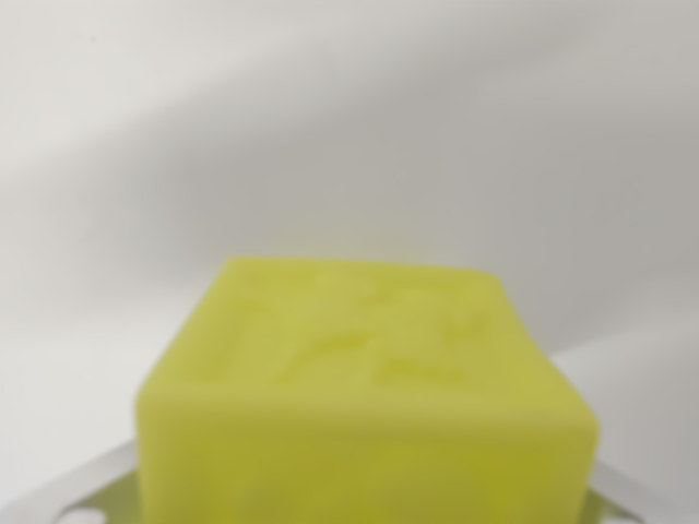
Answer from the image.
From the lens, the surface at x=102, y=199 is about 140 mm away.
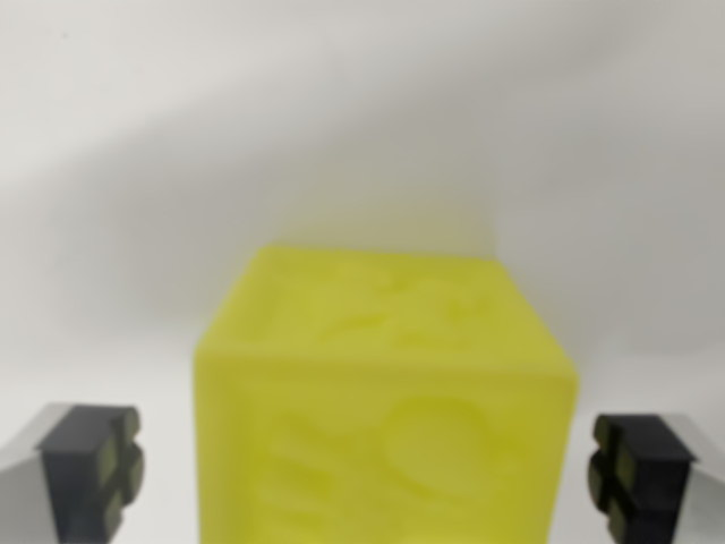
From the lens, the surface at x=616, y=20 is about 114 mm away.
